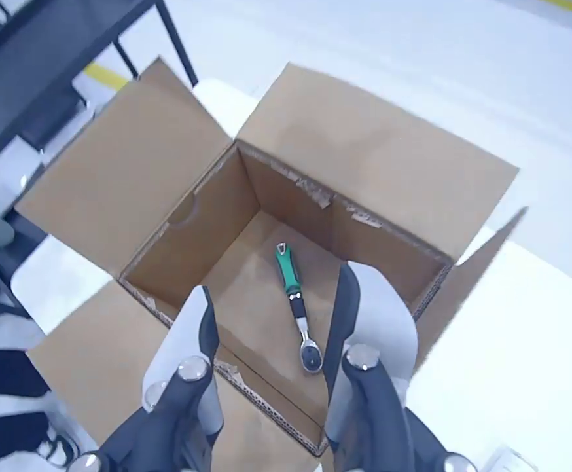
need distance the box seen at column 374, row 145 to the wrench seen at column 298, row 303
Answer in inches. I'd say 9.3 inches.
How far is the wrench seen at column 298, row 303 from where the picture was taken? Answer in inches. Estimated at 18.0 inches.
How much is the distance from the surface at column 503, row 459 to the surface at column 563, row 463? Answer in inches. roughly 2.9 inches
